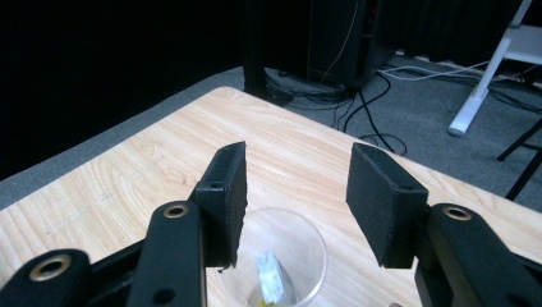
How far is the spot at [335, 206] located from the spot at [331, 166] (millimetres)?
62 mm

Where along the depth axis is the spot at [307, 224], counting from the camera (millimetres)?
191 mm

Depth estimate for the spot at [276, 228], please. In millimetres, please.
202 mm

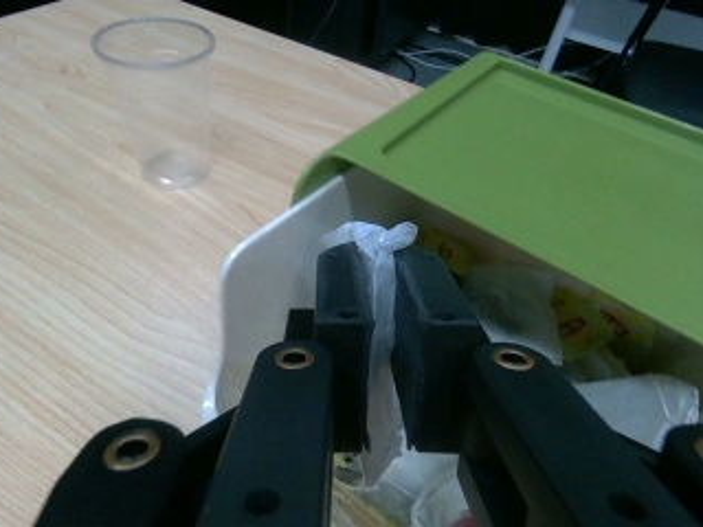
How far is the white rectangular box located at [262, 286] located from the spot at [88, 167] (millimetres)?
256 mm

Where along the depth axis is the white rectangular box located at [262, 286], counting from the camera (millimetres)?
151 mm

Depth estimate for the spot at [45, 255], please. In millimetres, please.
274 mm

